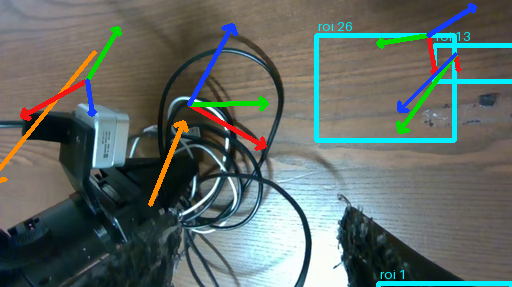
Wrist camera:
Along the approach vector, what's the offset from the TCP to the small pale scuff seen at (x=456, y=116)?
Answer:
11.9 cm.
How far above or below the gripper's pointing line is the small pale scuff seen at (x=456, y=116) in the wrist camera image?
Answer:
0.7 cm up.
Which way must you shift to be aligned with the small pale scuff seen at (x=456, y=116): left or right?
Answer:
Right.
